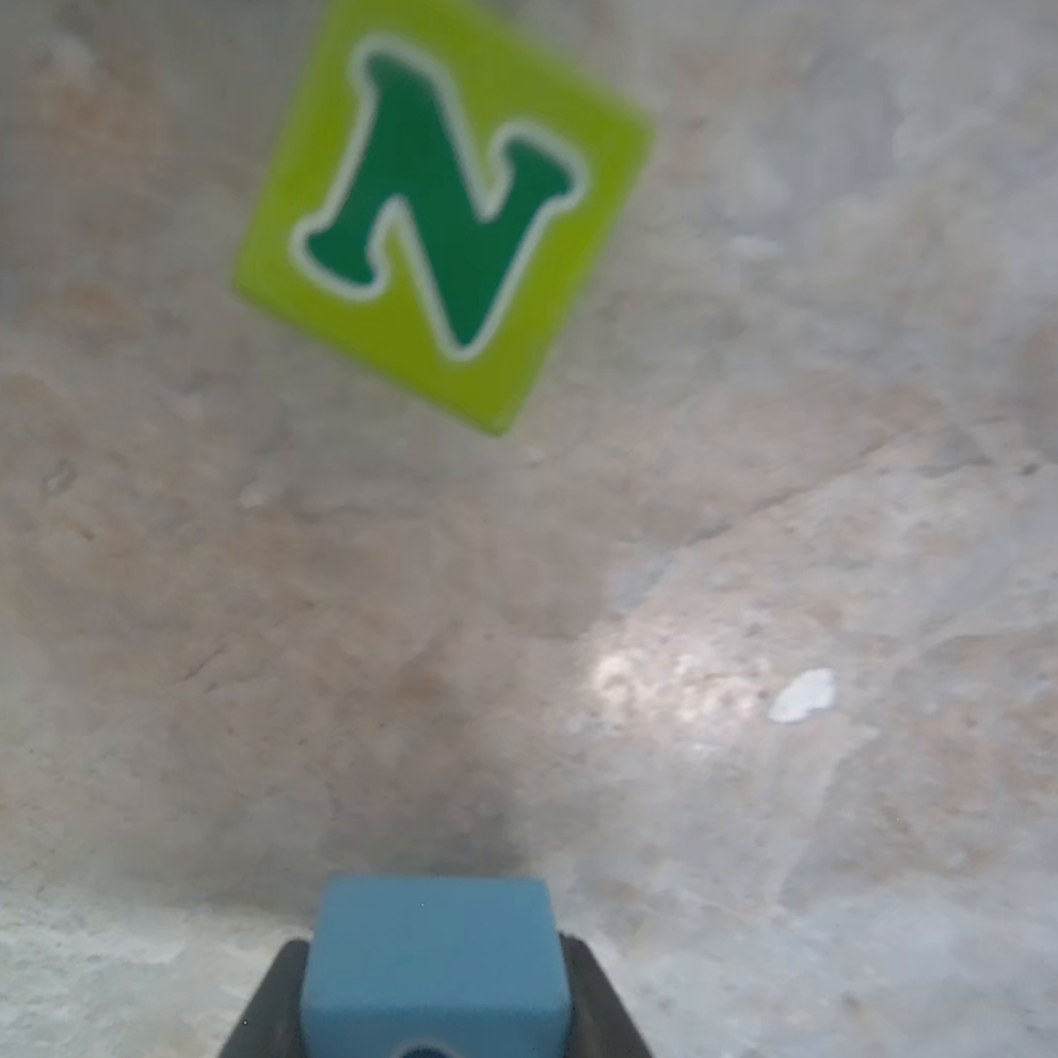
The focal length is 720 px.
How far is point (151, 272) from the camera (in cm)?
7.9
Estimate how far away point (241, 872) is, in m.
0.104
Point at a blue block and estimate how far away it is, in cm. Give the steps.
Position in the image: (438, 991)
Edges: (301, 1019), (570, 1019)
Size in pixels = 570 - 301 = 269 px
Physical size ≈ 2.8 cm
Distance = focal length × physical size / size in pixels = 720 × 2.8 / 269 = 7.5 cm
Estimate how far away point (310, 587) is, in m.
0.091
